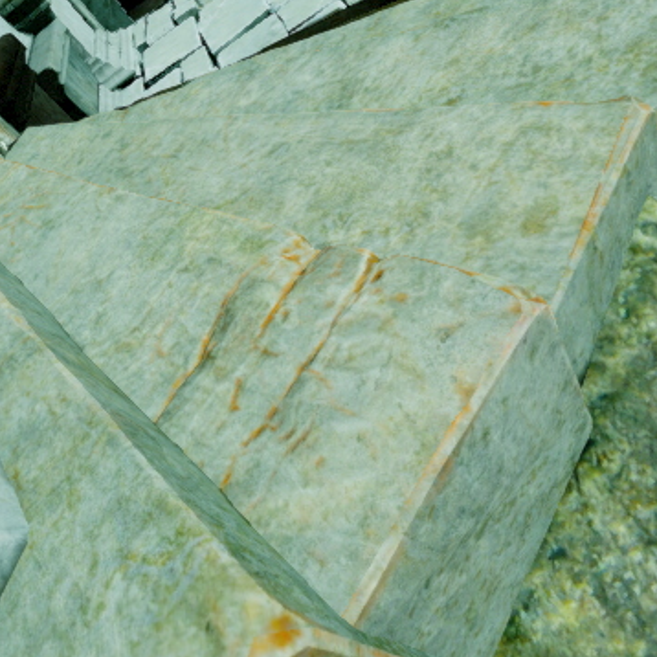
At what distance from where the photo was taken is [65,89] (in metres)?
5.53

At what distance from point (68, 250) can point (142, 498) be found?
148 centimetres

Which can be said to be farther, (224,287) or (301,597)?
(224,287)

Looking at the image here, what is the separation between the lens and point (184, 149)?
2514 mm

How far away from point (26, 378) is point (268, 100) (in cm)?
184

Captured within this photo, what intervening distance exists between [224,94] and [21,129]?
2129 millimetres

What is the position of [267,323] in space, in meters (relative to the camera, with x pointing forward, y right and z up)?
(1.37, -0.14, 0.01)

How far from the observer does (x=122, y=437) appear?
102cm

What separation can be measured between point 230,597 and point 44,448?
568mm

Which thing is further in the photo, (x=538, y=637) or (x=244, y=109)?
(x=244, y=109)

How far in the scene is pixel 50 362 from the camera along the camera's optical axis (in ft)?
4.16

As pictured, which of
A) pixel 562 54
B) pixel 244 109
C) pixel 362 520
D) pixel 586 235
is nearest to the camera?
pixel 362 520

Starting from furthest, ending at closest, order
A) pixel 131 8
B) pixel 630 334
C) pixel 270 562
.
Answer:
pixel 131 8, pixel 630 334, pixel 270 562

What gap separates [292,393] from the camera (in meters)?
1.20

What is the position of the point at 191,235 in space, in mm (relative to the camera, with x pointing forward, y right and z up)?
(1754, -401, 270)

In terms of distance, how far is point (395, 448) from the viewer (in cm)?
101

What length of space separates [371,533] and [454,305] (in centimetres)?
45

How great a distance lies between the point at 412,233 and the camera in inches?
62.3

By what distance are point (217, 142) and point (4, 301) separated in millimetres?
1155

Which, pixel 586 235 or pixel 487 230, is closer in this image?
pixel 586 235

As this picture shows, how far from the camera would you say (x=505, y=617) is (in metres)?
1.38

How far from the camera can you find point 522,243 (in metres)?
1.38

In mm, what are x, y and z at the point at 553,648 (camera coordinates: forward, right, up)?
(1333, 527, -750)
